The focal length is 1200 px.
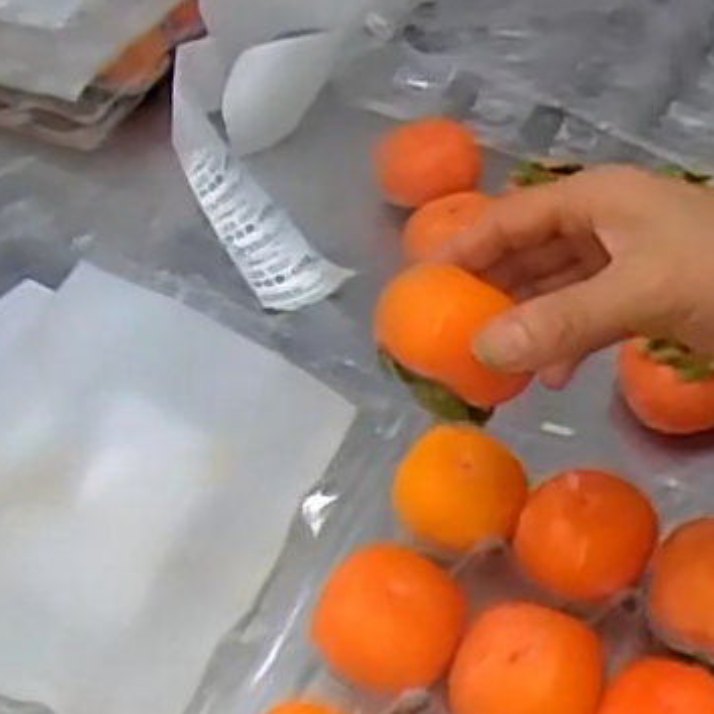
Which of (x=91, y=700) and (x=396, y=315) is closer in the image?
(x=396, y=315)

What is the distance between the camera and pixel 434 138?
24.43 inches

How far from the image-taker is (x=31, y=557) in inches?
18.92

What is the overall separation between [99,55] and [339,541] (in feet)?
1.02

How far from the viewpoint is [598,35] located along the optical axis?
674 mm

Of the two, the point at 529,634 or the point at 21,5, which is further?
the point at 21,5

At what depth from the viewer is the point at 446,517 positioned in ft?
1.59

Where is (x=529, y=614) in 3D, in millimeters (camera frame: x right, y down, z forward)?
(62, 93, 444)

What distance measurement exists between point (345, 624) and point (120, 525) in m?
0.11

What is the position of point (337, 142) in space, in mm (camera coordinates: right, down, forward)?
(-11, -126, 703)

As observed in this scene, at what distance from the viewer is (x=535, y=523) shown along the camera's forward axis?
48.4 centimetres

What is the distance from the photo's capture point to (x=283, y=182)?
0.73 metres

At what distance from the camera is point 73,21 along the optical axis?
0.63m

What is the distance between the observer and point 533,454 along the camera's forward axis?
0.55 m

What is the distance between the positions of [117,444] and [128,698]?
0.361 ft

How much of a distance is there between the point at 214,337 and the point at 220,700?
161mm

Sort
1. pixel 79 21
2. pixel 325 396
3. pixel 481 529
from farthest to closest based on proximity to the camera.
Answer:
pixel 79 21 → pixel 325 396 → pixel 481 529

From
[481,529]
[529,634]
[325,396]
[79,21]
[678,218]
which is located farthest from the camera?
[79,21]

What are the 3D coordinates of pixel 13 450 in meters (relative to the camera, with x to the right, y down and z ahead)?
(-0.146, 0.040, 0.504)

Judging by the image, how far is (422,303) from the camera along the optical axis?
0.39 meters

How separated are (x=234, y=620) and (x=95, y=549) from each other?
64 mm

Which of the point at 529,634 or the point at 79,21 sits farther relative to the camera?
the point at 79,21

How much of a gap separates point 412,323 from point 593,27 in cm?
34.9
